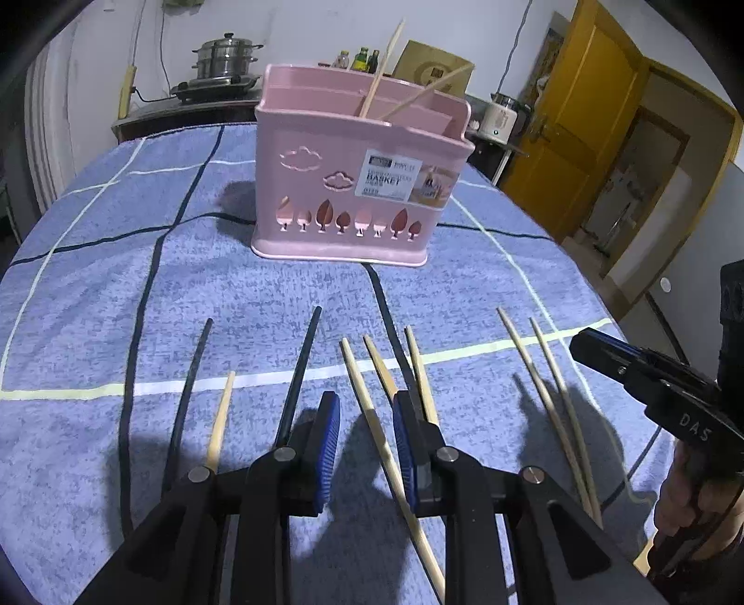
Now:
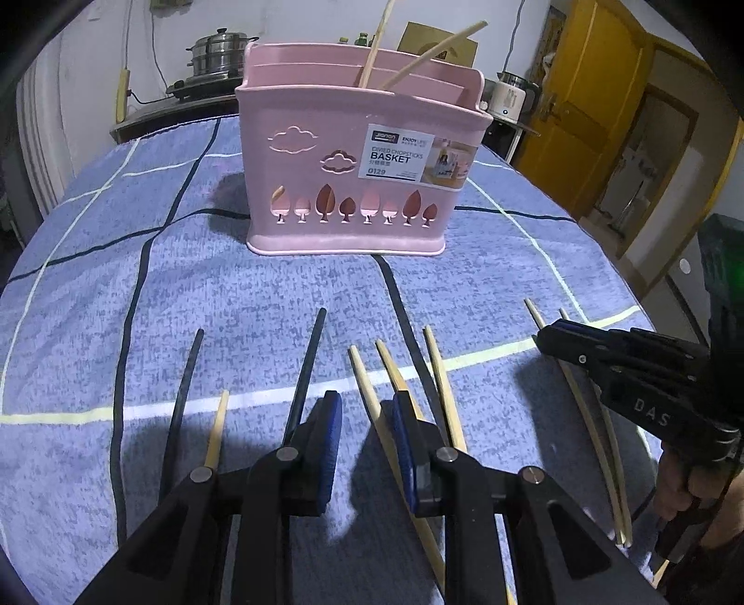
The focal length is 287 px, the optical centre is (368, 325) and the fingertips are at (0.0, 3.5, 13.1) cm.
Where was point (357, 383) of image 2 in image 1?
[347, 370]
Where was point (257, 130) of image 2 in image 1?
[271, 148]
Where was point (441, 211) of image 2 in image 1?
[425, 228]
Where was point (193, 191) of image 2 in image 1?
[200, 195]
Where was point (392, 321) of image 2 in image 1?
[377, 320]
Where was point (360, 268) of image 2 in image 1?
[352, 274]
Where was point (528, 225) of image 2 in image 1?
[506, 242]
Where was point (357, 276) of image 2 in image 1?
[349, 281]
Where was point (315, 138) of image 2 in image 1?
[320, 159]
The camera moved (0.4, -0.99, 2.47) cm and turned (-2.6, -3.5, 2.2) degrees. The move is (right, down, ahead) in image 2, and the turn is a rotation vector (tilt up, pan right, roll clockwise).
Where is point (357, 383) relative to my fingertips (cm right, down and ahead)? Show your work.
In image 1: (347, 370)
Lens distortion: small
Without the rotation = (347, 370) rotated by (2.6, 3.5, -2.2) degrees = (366, 357)
Parallax in y = 357 − 383 = -26 px
Pixels from centre = 357 − 325 = 32 px
Depth = (focal length × move down − pixels from centre × move ahead) / parallax = (287 × (-0.99) − 32 × 2.47) / (-26) = (-284.13 − 79.04) / (-26) = -363.17 / (-26) = 14.0 cm
Right of the camera = (x − centre x) × depth / focal length = (357 − 368) × 14.0 / 287 = -0.5 cm
Down from the camera = (y − centre y) × depth / focal length = (383 − 325) × 14.0 / 287 = 2.8 cm
From the fingertips = (right, down, depth) − fingertips = (-0.5, 2.8, 14.0) − (0.0, 3.5, 13.1) = (-0.5, -0.7, 0.9) cm
Would the fingertips close on that exact spot? maybe
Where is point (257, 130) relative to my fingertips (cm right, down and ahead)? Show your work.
In image 1: (271, 148)
Lens distortion: too large to triangulate
Estimated depth ≈ 11.5 cm
Right of the camera ≈ -5.8 cm
Down from the camera ≈ -10.1 cm
From the fingertips = (right, down, depth) − fingertips = (-5.8, -10.1, 11.5) − (0.0, 3.5, 13.1) = (-5.8, -13.6, -1.6) cm
Would the fingertips close on that exact spot? no
